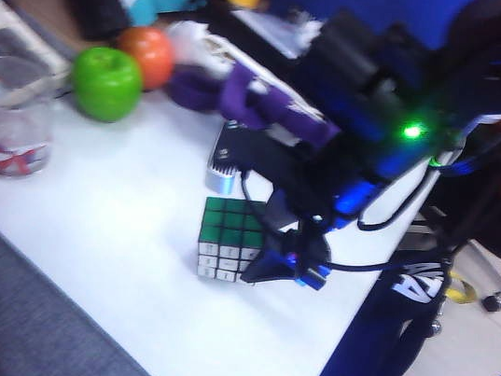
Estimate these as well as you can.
For the green apple, the width is 77 millimeters.
The green apple near column 105, row 82 and the orange fruit near column 151, row 55 are 89 millimeters apart.
